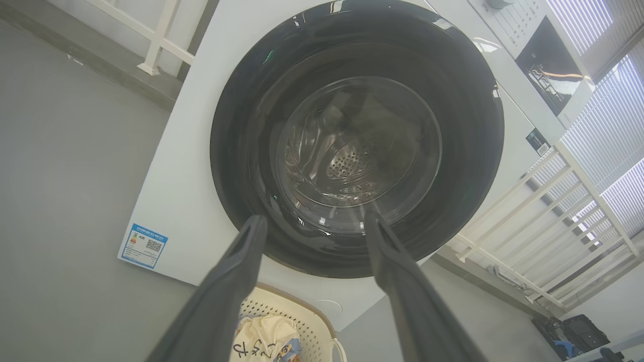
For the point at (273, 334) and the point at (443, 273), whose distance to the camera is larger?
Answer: point at (443, 273)
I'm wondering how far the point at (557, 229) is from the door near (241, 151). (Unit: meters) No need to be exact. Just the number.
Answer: 2.38
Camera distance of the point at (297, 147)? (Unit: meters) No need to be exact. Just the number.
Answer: 0.45
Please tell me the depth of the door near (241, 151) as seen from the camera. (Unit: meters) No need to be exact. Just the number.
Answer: 0.38
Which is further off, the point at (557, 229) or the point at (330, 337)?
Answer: point at (557, 229)
